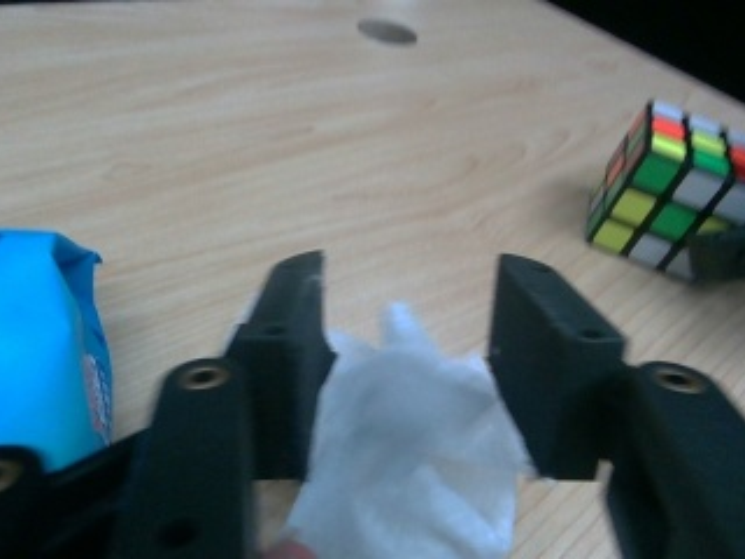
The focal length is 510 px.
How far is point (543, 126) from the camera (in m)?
0.34
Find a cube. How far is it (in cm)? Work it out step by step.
Position in the image: (683, 187)
Endpoints: (652, 267), (711, 122)
Size in pixels = √((711 - 652)² + (267 - 122)²) = 157 px
True size ≈ 7.4 cm
Distance = focal length · true size / size in pixels = 510 · 7.4 / 157 = 24.0 cm
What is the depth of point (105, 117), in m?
0.26
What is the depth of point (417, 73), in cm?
36.0
